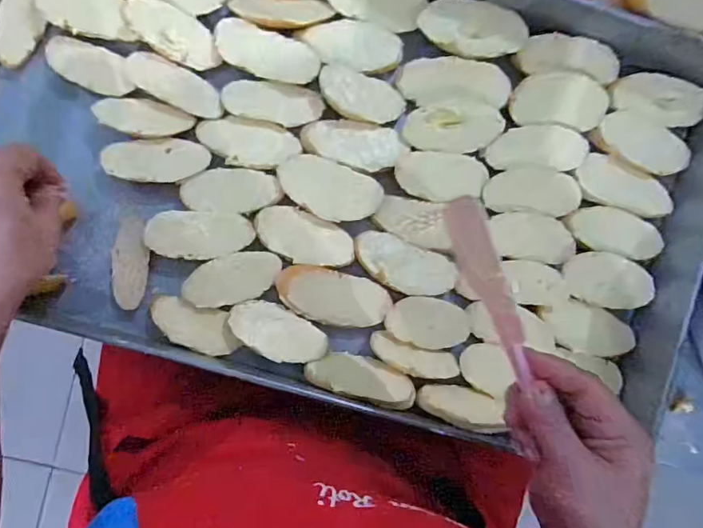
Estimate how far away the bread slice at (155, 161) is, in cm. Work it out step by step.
Edges: (100, 163), (211, 159)
True size ≈ 9.2 cm
Size in pixels = √((211 − 100)² + (163 − 159)²) = 111 px
Focal length ≈ 450 px
Distance from the camera = focal length × true size / size in pixels = 450 × 9.2 / 111 = 37.3 cm
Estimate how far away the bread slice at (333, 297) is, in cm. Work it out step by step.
Edges: (275, 284), (387, 312)
True size ≈ 9.7 cm
Size in pixels = √((387 − 275)² + (312 − 284)²) = 115 px
Distance from the camera = focal length × true size / size in pixels = 450 × 9.7 / 115 = 38.0 cm
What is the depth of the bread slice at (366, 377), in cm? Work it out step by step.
Edges: (305, 365), (415, 394)
True size ≈ 9.5 cm
Size in pixels = √((415 − 305)² + (394 − 365)²) = 114 px
Distance from the camera = focal length × true size / size in pixels = 450 × 9.5 / 114 = 37.5 cm
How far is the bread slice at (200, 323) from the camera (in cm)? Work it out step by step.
Edges: (150, 316), (240, 343)
True size ≈ 7.9 cm
Size in pixels = √((240 − 150)² + (343 − 316)²) = 94 px
Distance from the camera = focal length × true size / size in pixels = 450 × 7.9 / 94 = 37.8 cm
